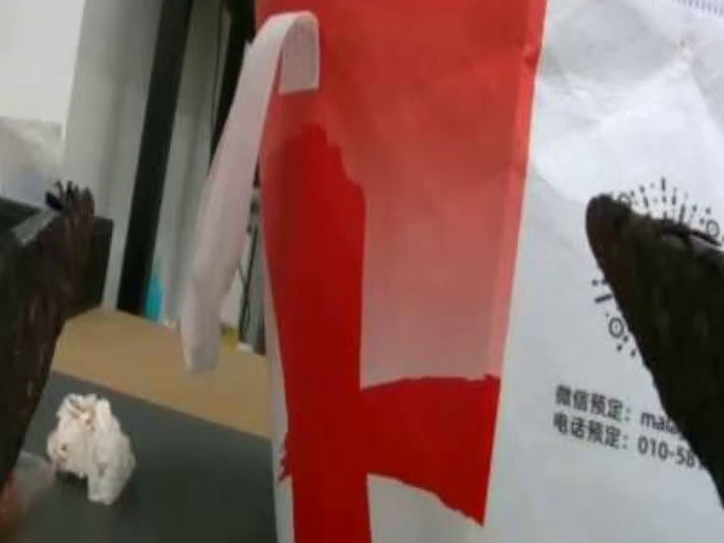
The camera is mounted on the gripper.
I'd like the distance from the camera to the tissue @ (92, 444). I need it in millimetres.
approx. 405mm
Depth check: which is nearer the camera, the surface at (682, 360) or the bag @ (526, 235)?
the surface at (682, 360)
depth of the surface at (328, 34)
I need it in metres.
approx. 0.227m
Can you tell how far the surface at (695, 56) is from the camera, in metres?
approx. 0.202m
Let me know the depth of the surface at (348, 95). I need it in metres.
approx. 0.220m
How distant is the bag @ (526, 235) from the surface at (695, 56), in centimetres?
approx. 7.6cm
